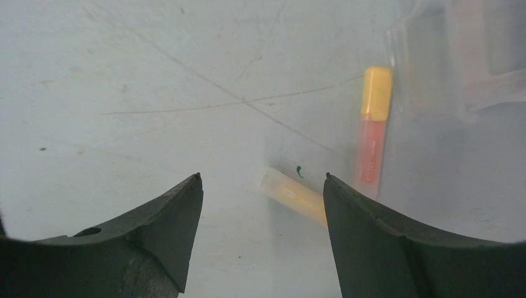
If the yellow-capped marker located at x=373, y=130 and the pale yellow marker located at x=291, y=197 traded places, would the yellow-capped marker located at x=373, y=130 end up to the right or left of the pale yellow marker located at x=291, y=197? left
Using pixel coordinates with the origin at the top-left corner, does the pale yellow marker located at x=291, y=197 have a larger x value than the yellow-capped marker located at x=373, y=130? no
